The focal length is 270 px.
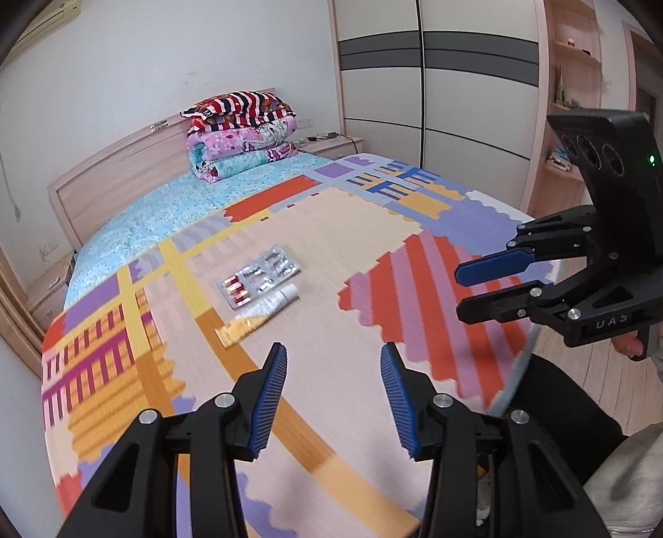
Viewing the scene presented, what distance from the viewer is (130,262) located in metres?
0.353

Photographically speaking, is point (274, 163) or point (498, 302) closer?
point (498, 302)

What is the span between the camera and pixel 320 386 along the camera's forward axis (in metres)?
0.201

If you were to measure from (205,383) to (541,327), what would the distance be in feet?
1.123

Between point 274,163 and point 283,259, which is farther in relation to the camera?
point 274,163

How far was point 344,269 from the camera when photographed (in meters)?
0.306

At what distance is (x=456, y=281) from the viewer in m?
0.175

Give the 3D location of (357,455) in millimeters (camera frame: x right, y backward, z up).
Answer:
(18, -156, -133)

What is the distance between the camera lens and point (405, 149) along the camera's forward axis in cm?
191.7

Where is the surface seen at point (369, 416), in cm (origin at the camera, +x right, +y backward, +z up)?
(2.9, -17.9, -11.2)

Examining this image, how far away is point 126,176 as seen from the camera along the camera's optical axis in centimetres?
131.1

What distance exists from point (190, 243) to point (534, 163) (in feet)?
5.755

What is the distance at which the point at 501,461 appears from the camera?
0.169 feet

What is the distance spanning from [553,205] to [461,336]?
1932 millimetres

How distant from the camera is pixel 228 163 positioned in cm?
138.6

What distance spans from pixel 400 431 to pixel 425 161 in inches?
82.50

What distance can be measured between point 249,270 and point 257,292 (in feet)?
0.133

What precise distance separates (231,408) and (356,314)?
19.2 cm

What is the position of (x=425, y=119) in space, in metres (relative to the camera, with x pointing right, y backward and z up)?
(0.676, -1.645, 1.110)

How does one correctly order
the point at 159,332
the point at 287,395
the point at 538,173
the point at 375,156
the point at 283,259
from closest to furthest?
the point at 287,395, the point at 159,332, the point at 283,259, the point at 375,156, the point at 538,173

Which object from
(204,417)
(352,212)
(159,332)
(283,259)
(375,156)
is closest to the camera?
(204,417)

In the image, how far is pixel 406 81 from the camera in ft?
5.112

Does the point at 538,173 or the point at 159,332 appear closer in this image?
the point at 159,332
